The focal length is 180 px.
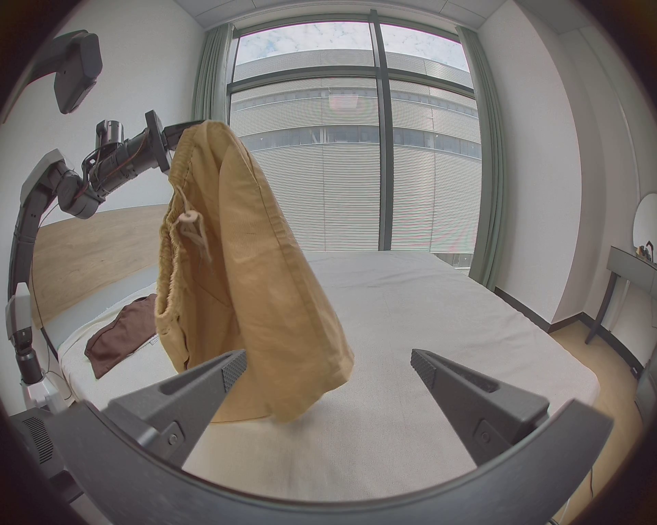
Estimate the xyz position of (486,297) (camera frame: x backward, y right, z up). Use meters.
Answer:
(-0.618, 0.703, -0.157)

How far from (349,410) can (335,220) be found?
138.3 cm

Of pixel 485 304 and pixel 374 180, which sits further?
pixel 374 180

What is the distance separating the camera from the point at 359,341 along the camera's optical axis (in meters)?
0.46

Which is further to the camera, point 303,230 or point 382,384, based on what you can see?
point 303,230

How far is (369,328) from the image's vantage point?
0.51 meters

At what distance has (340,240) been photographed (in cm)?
154.8

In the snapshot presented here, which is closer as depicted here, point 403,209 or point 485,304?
point 485,304

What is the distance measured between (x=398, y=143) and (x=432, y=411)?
1632 millimetres

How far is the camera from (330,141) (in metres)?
1.31

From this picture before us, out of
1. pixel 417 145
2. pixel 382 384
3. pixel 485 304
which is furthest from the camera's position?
pixel 417 145

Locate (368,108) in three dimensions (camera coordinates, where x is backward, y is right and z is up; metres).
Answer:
(-1.219, 0.345, 1.336)

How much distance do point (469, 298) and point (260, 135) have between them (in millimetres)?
1857

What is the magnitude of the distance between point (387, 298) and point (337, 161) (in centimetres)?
120.8

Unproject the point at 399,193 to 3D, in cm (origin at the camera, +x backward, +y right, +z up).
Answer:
(-133.7, 58.5, 56.0)

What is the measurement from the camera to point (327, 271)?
3.263ft

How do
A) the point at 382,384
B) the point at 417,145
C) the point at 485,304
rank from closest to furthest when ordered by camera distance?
the point at 382,384, the point at 485,304, the point at 417,145

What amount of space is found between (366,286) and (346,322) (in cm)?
28.5

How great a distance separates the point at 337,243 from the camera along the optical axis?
155.5 cm

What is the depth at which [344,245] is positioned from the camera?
1559 millimetres

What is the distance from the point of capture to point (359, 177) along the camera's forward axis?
1402mm

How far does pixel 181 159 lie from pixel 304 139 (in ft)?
4.68

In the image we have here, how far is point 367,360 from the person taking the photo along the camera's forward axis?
39.5 centimetres
